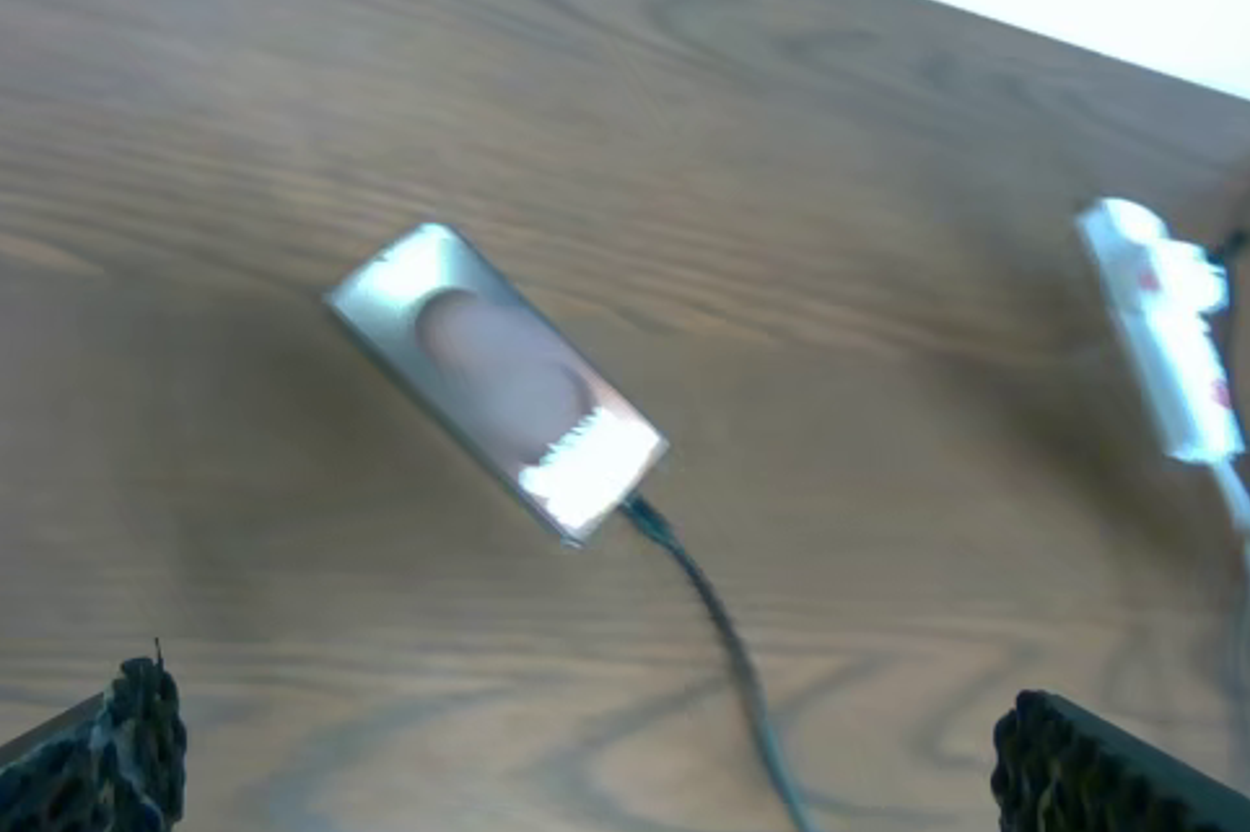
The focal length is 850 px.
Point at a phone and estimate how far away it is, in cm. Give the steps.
Location: (436, 314)
Endpoints: (377, 255), (621, 499)
Size in the image = √((621 - 377)² + (499 - 255)²) = 345 px
Real size ≈ 16.2 cm
Depth = focal length · real size / size in the image = 850 · 16.2 / 345 = 39.9 cm
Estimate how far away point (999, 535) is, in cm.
49.2
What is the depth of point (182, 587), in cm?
32.1
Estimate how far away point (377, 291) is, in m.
0.390
